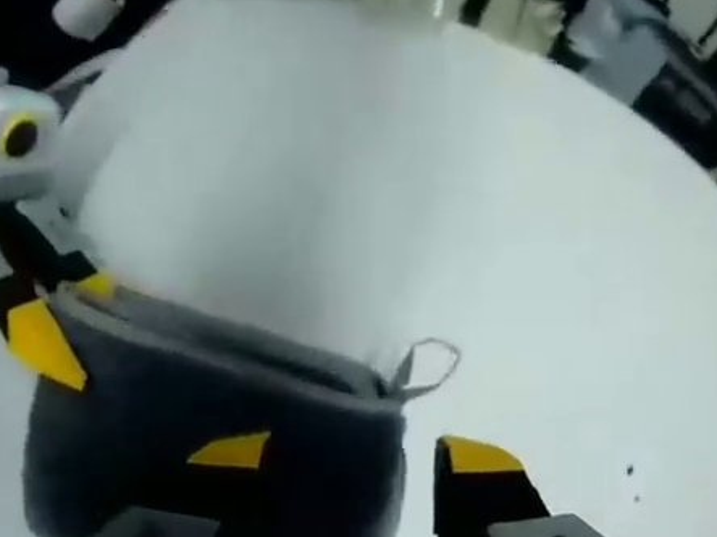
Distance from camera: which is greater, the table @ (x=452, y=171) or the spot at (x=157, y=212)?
the table @ (x=452, y=171)
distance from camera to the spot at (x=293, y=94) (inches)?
10.5 in
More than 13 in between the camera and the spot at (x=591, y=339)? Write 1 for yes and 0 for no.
0
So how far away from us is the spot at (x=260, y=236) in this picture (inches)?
8.5 in
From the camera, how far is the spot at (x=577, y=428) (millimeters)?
189 mm
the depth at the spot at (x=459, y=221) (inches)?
9.3 in
